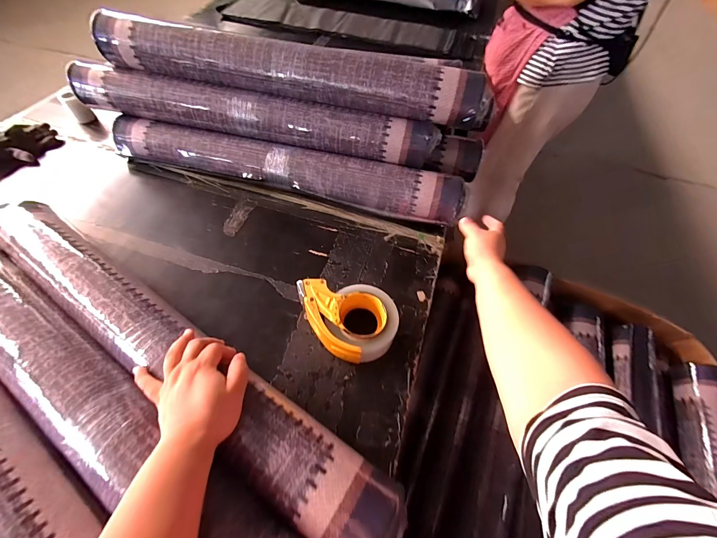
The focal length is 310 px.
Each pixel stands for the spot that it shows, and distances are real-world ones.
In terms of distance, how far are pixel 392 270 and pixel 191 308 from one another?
367 millimetres

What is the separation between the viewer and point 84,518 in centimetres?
33.3

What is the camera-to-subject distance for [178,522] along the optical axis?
277mm

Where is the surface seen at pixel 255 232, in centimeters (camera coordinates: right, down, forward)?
(-21.3, -7.5, 64.0)

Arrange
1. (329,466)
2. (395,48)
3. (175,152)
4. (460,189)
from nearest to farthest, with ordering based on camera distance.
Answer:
(329,466)
(460,189)
(175,152)
(395,48)

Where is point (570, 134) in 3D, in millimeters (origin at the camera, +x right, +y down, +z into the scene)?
(1182, -751, 1725)

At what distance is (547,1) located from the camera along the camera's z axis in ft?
2.71

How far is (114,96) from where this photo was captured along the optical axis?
0.67m

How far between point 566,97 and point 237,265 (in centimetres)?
110.3

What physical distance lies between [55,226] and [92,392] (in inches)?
12.99

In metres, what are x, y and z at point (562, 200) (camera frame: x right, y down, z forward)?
(1.182, -0.398, 1.791)

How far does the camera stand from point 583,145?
173.8 centimetres

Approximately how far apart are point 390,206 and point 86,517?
2.041 ft

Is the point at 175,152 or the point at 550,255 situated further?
the point at 550,255

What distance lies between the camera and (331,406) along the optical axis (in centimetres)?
46.4

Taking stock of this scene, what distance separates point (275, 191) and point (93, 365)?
447 mm

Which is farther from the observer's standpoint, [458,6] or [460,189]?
[458,6]

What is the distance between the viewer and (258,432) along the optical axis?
36.1 cm

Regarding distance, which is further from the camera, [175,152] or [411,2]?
[411,2]

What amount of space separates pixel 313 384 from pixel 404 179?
421 mm

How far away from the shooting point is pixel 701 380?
0.67 meters

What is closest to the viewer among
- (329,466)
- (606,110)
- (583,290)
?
(329,466)

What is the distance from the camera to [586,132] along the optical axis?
66.84 inches
